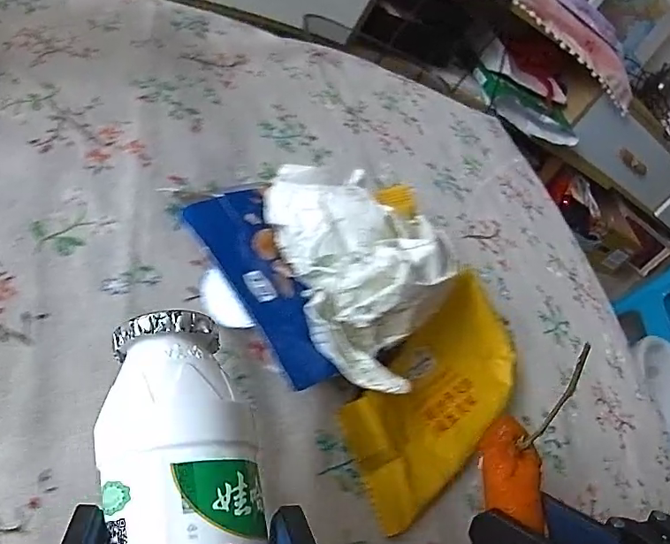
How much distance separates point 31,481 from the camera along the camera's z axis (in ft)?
0.419

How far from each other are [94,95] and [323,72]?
0.653ft

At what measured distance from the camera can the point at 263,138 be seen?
305mm

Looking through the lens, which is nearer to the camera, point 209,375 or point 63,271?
point 209,375

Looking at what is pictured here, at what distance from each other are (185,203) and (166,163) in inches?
1.08

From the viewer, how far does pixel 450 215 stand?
360mm

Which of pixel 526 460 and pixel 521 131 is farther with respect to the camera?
pixel 521 131

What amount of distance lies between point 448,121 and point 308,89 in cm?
15.6

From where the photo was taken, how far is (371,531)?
0.182m

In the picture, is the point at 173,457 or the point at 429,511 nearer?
the point at 173,457

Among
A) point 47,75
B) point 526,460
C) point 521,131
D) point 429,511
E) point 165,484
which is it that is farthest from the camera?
point 521,131

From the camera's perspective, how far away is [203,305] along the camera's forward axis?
0.201 metres

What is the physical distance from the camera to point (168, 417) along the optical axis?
0.306 feet

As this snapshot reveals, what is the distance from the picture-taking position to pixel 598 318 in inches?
15.85

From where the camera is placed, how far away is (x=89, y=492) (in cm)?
13.6

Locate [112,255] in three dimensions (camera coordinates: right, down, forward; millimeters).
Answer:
(-84, -8, 196)

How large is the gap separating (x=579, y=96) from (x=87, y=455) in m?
1.191

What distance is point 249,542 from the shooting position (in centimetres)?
8.9

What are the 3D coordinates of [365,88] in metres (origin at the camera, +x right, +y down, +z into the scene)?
(0.031, -0.149, 0.426)

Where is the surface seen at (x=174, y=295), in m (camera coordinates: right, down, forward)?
(-0.060, 0.008, 0.198)

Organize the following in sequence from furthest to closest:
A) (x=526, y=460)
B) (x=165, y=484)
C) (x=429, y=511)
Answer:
1. (x=429, y=511)
2. (x=526, y=460)
3. (x=165, y=484)

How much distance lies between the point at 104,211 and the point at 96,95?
0.293 feet

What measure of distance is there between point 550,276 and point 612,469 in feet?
0.491
